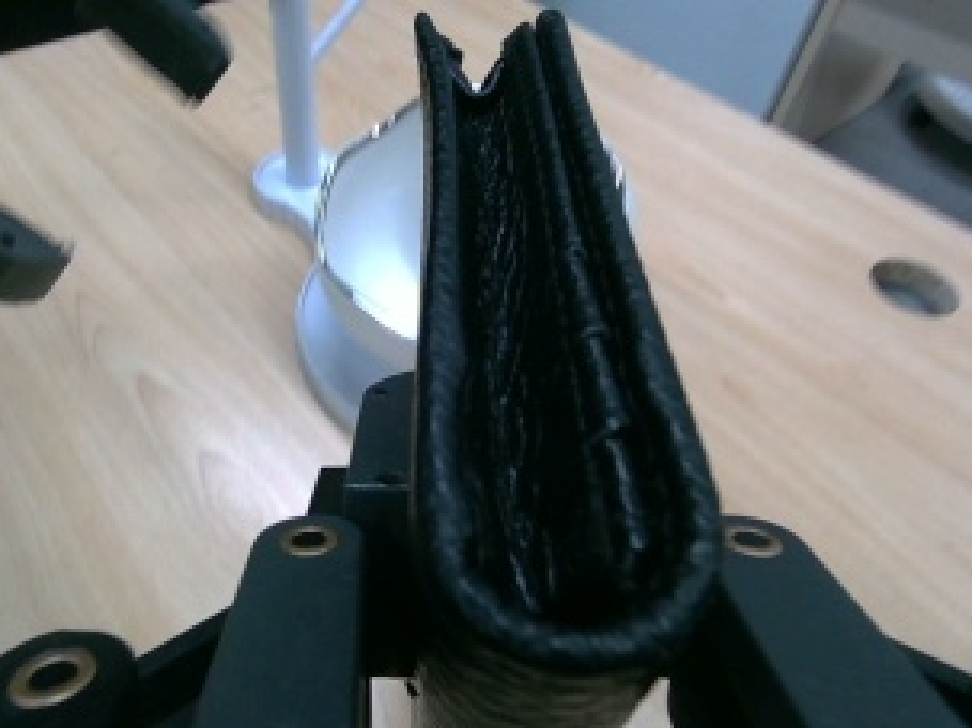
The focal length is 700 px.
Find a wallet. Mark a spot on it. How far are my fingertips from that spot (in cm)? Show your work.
Where the fingertips would meet: at (487, 424), depth ≈ 11.2 cm
Wallet: at (620, 492), depth ≈ 6.6 cm
Forward = object depth − fingertip depth = 6.6 − 11.2 = -4.6 cm
Right of the fingertips ≈ 0.9 cm
Down from the fingertips ≈ 0.4 cm
Distance = √(forward² + right² + down²) = √((-4.6)² + 0.9² + 0.4²) = 4.7 cm
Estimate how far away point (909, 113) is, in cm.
172.4
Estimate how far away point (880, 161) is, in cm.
157.5
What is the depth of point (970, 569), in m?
0.290
